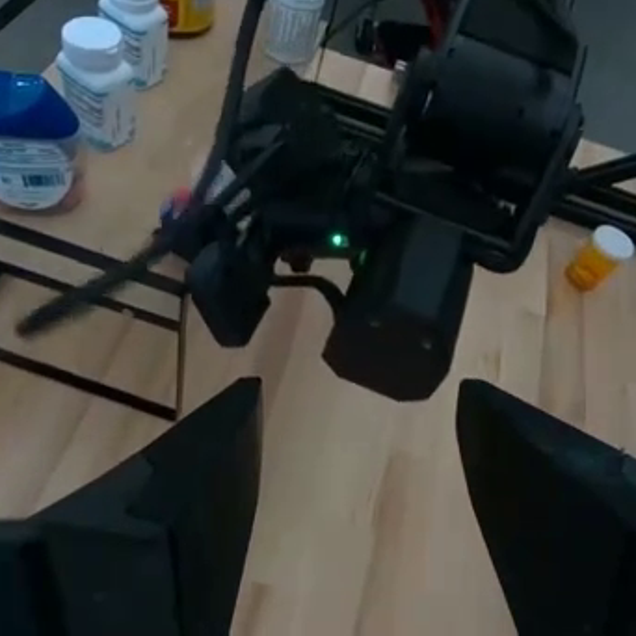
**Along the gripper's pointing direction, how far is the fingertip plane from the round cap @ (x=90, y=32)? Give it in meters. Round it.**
The round cap @ (x=90, y=32) is 0.35 m ahead.

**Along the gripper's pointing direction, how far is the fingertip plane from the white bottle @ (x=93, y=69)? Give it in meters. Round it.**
The white bottle @ (x=93, y=69) is 0.34 m ahead.

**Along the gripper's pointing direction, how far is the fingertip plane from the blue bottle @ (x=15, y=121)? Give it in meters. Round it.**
The blue bottle @ (x=15, y=121) is 0.27 m ahead.

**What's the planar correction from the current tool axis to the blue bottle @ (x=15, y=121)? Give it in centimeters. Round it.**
The alignment correction needed for the blue bottle @ (x=15, y=121) in gripper coordinates is 19 cm to the left and 4 cm up.

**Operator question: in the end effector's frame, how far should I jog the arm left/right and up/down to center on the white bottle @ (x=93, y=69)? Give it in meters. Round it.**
Move the gripper 0.16 m to the left and 0.07 m up.

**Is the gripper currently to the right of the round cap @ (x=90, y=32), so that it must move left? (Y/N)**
Y

